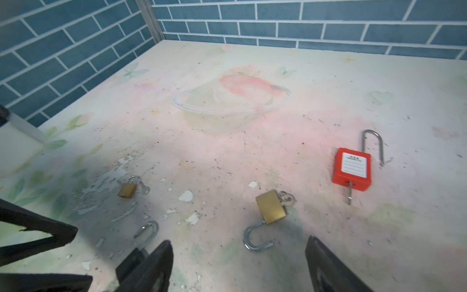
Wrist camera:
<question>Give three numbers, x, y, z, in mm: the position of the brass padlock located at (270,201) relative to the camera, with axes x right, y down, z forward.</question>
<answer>(42, 59, 214)</answer>
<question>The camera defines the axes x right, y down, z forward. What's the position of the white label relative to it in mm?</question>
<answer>(153, 12, 216)</answer>
